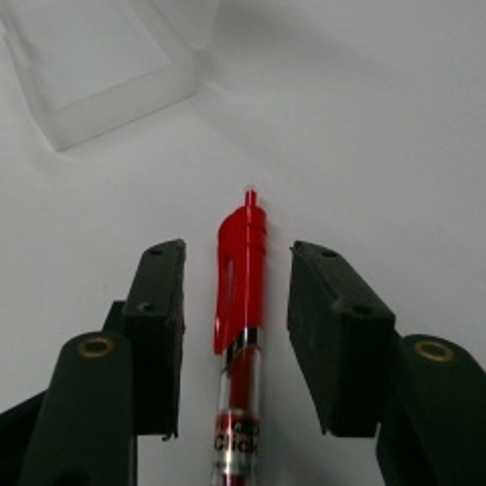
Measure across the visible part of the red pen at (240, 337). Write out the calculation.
Physical span: about 1.4 cm
Edges: (215, 337), (261, 338)
Span in the image = sqrt((261 - 215)^2 + (338 - 337)^2) = 46 px
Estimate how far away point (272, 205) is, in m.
0.162
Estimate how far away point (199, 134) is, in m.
0.186
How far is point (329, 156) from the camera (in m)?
0.169
